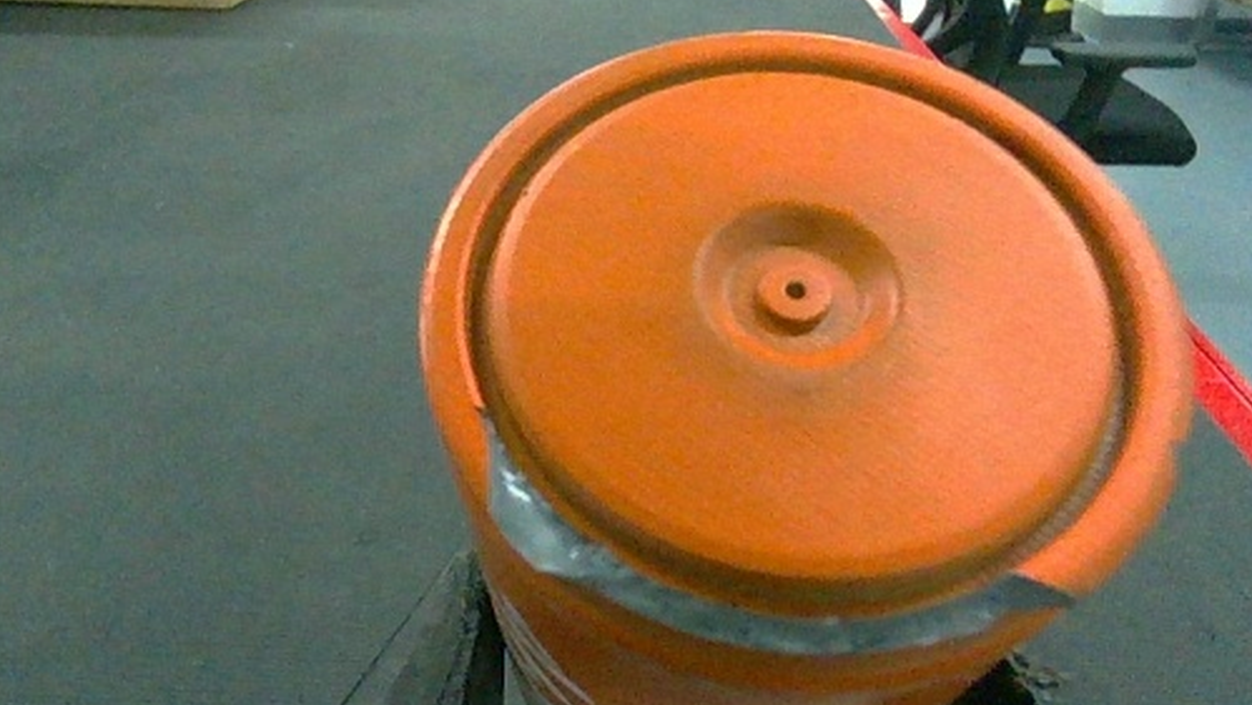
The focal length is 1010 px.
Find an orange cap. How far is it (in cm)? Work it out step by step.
Location: (799, 437)
Edges: (534, 102), (987, 669)
Apparent size = sqrt((987 - 534)^2 + (669 - 102)^2) = 726 px
Physical size: about 4.7 cm
Depth = focal length * physical size / apparent size = 1010 * 4.7 / 726 = 6.5 cm
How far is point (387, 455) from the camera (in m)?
0.46
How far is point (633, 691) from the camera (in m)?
0.07
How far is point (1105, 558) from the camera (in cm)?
6.1
